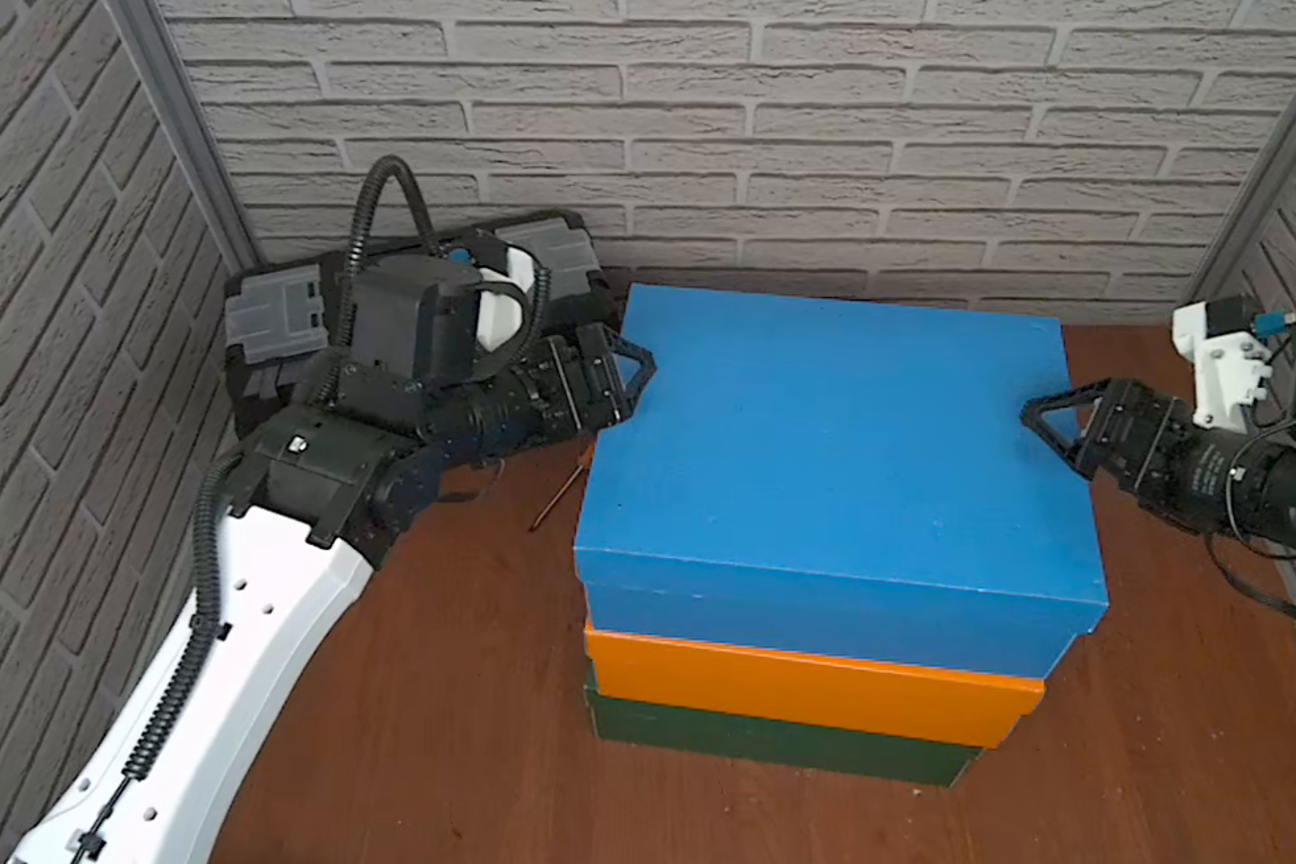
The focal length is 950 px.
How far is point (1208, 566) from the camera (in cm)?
57.4
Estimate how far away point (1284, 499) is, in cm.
53.1
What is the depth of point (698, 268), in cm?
121.1
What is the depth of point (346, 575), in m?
0.46
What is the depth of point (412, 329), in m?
0.49
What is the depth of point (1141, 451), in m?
0.58
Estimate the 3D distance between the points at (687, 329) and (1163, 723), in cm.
61.5
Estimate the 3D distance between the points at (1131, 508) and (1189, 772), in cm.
40.9
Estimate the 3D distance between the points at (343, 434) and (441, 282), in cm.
9.6
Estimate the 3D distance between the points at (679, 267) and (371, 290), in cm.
75.2
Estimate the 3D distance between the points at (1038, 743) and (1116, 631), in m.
0.16
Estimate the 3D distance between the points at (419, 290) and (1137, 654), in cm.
80.3
